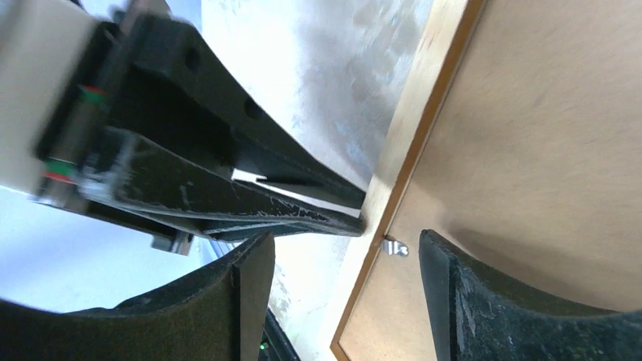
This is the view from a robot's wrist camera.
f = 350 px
Prompt: how far left-right is the brown backing board @ (548, 184) relative to the hand
Use inches.
Response: 2.7 to the right

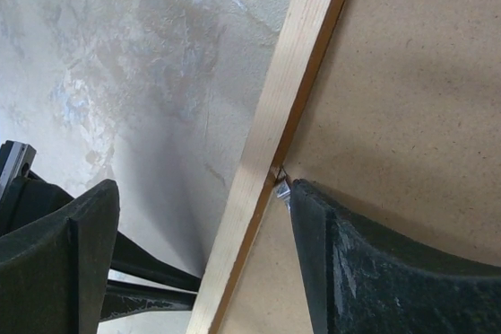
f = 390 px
Prompt: how far left-right is the brown backing board @ (437, 138) relative to the hand
Use inches.
Response: 2.7 to the right

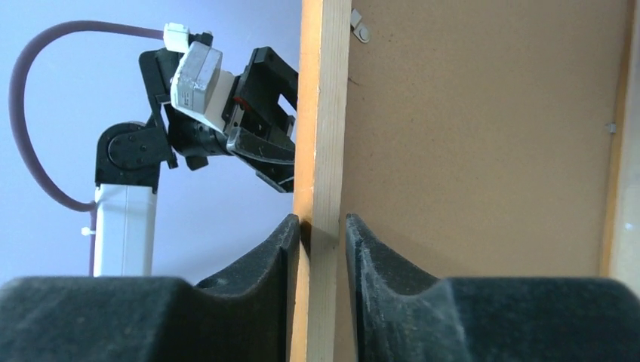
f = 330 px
Prompt: how far left-right is the brown backing board @ (483, 77) relative to the hand
Use inches.
Response: 4.0 to the right

